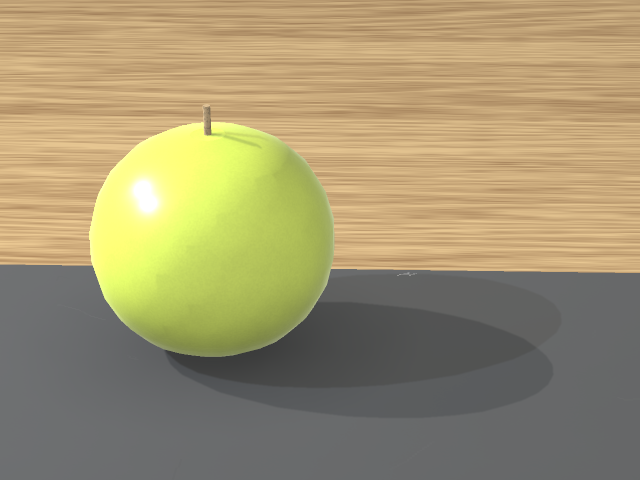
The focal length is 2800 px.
Does the camera see the point at (x=559, y=23) from a shorter distance than the point at (x=89, y=199)?
no
please estimate depth for the point at (x=253, y=276)
In m, please.
approximately 0.90 m
How much further from the camera does the point at (x=218, y=116) appear to be than the point at (x=45, y=271)? In m, please.
approximately 2.40 m
Quick one: depth of the point at (x=234, y=220)? In m, please.
approximately 0.90 m
